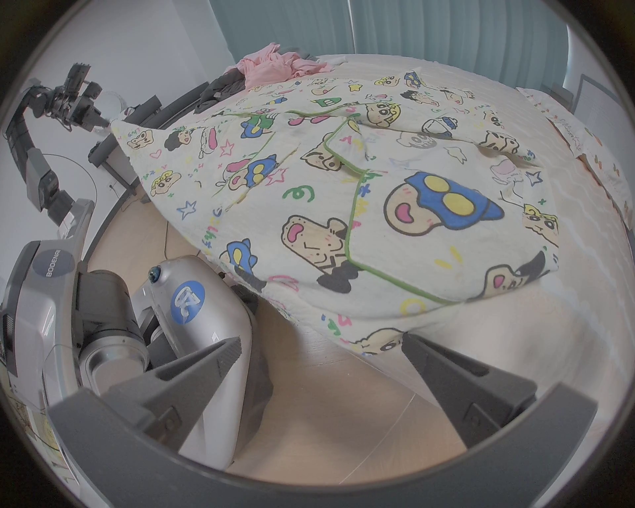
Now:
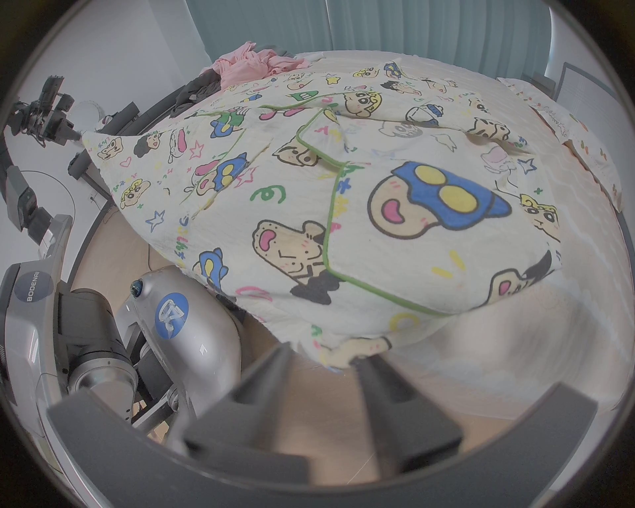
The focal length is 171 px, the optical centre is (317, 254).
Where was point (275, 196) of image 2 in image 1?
[305, 196]
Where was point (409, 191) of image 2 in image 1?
[418, 197]
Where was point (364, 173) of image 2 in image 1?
[382, 180]
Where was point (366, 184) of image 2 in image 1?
[383, 189]
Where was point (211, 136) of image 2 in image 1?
[242, 136]
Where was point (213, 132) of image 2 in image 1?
[243, 133]
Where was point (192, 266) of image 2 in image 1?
[219, 254]
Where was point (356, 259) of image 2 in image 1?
[372, 251]
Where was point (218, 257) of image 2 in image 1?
[246, 247]
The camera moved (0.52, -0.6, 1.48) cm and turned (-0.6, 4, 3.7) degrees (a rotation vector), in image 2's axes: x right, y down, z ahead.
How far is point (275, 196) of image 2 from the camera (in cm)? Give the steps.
Same point in image 1: (305, 196)
Lens distortion: small
Corrected for the turn = (305, 196) rotated by (0.6, -4, -3.7) degrees = (289, 195)
Shift in x = 289 − 275 = 14 px
Pixels from centre = 289 − 317 = -28 px
Depth = (focal length × move right − pixels from centre × move ahead) ÷ shift = (171 × 0.52 − (-28) × 1.48) ÷ 14 = (88.92 − (-41.44)) ÷ 14 = 130.36 ÷ 14 = 9.3 cm
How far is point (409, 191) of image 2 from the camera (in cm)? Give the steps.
Same point in image 1: (418, 197)
Lens distortion: too large to triangulate
Estimated depth ≈ 6.5 cm
